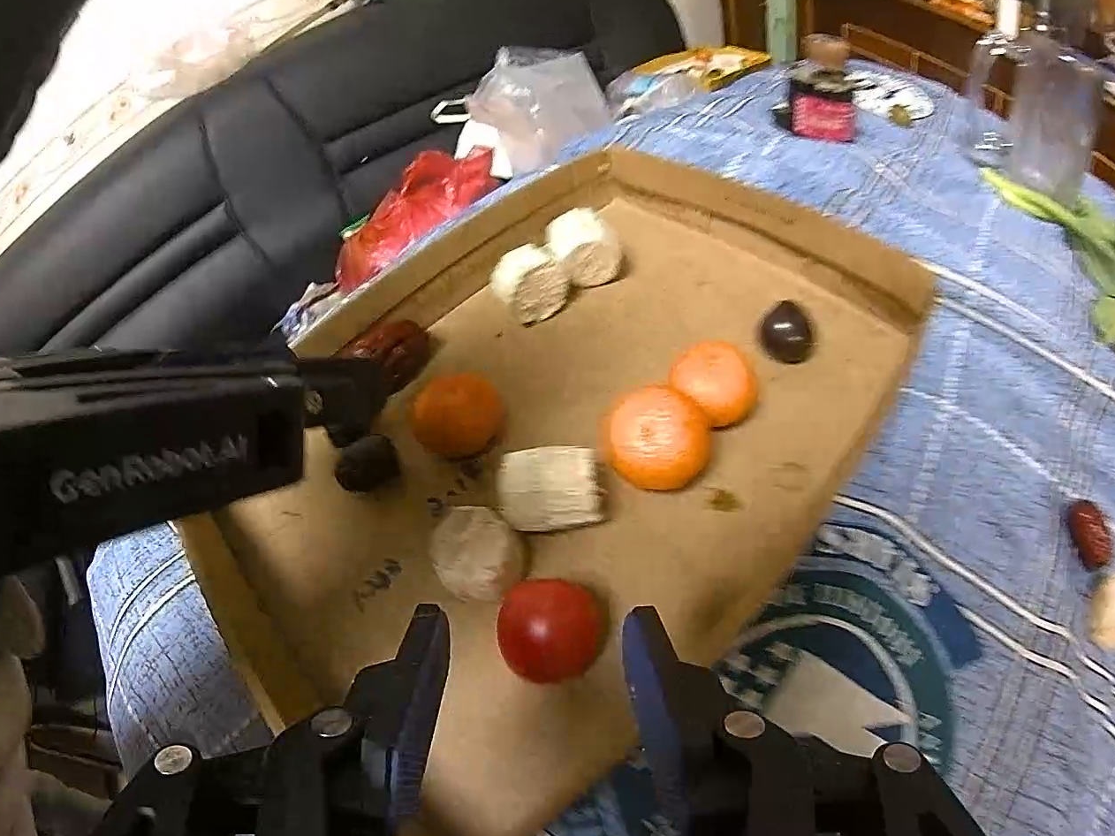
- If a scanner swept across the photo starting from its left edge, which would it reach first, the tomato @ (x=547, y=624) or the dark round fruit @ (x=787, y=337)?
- the tomato
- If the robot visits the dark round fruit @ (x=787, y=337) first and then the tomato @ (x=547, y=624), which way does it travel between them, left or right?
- left
